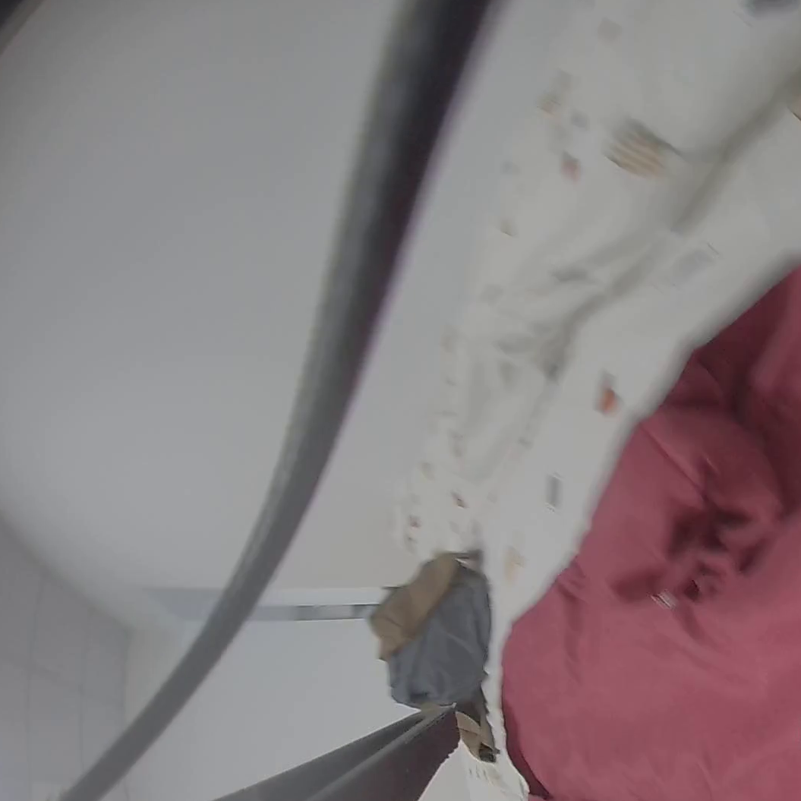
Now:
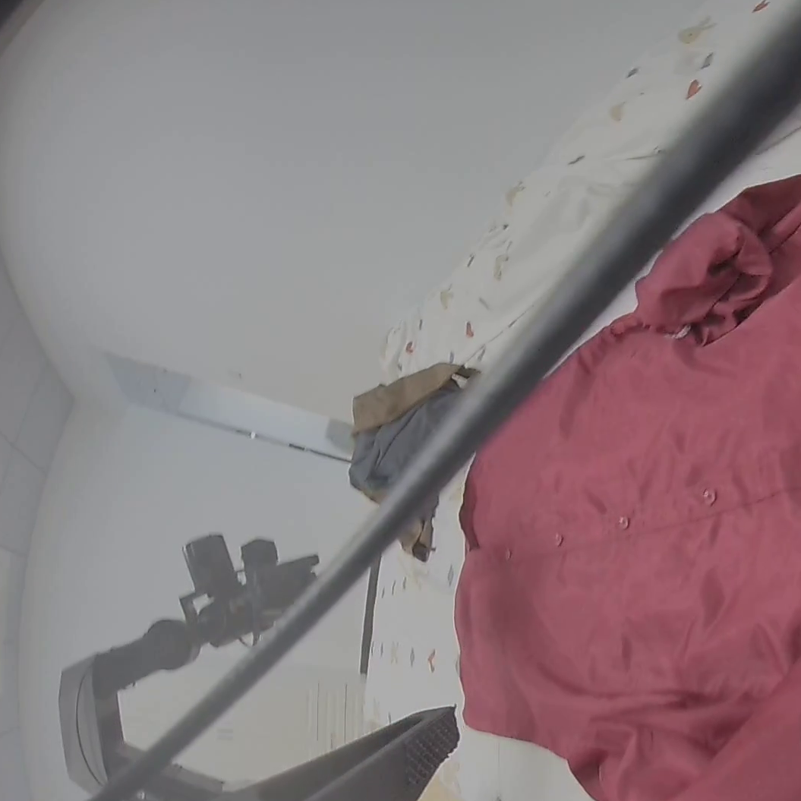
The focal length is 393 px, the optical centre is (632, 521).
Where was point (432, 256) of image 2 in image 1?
[402, 425]
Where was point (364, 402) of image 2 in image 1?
[378, 623]
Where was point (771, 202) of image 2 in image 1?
[735, 344]
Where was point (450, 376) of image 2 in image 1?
[456, 564]
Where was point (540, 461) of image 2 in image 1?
[566, 707]
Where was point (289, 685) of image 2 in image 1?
out of view
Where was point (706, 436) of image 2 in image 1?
[750, 758]
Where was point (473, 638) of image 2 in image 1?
out of view
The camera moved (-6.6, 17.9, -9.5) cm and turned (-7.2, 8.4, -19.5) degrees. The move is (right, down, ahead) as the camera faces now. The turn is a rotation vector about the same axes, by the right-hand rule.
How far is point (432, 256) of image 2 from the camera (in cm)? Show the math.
Same point in image 1: (402, 425)
Lens distortion: too large to triangulate
Estimated depth ≈ 105.7 cm
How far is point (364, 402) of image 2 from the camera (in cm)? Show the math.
Same point in image 1: (378, 623)
Lens distortion: too large to triangulate
Estimated depth ≈ 72.2 cm
